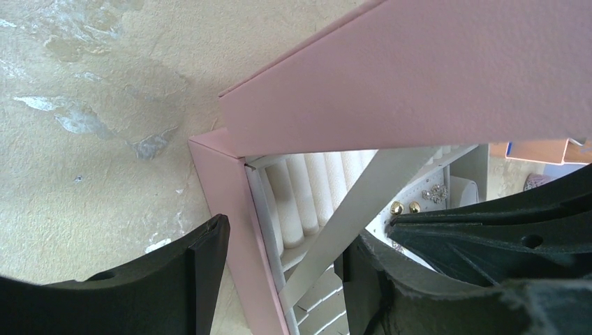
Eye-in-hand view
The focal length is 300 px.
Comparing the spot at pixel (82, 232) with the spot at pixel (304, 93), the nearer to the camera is the spot at pixel (304, 93).
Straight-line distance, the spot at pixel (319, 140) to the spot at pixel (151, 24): 15.0 centimetres.
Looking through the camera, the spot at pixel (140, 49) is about 16.8 centimetres away.
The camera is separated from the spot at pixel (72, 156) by 15.9 centimetres.
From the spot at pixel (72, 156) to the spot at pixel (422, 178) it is 22.6 centimetres.
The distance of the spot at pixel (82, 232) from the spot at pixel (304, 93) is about 16.6 centimetres.
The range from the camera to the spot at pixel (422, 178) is 22.6 centimetres.
